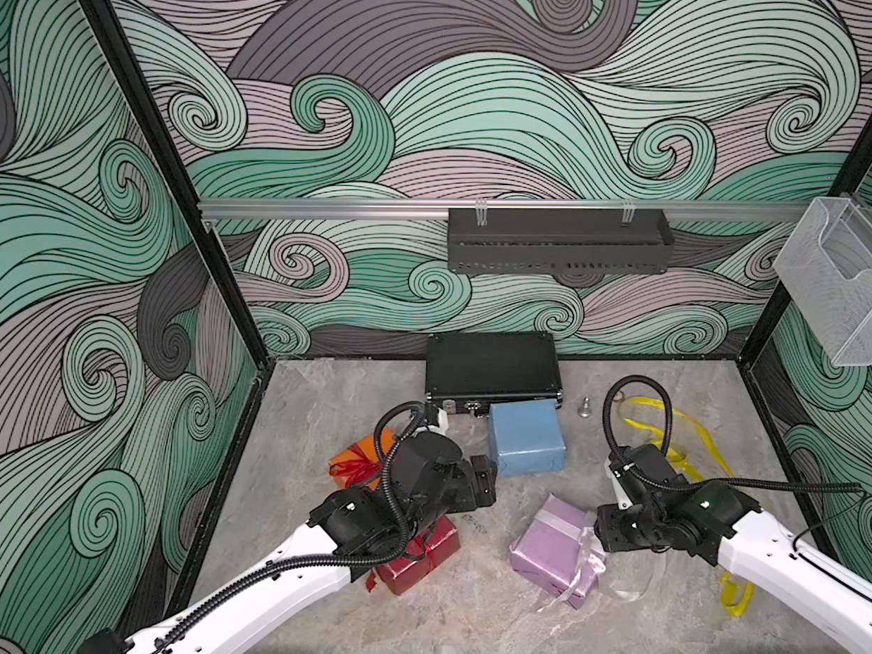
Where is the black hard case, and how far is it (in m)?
(466, 371), 1.162 m
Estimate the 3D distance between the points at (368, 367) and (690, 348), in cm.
79.4
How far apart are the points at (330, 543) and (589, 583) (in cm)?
47.3
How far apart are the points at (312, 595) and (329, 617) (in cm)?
41.9
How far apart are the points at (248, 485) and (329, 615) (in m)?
0.32
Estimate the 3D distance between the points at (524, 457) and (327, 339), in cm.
58.8
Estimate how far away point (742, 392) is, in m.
1.17
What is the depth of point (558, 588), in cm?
82.2
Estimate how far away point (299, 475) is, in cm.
102.5
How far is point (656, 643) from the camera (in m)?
0.82
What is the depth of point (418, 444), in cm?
55.1
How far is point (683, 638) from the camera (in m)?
0.83
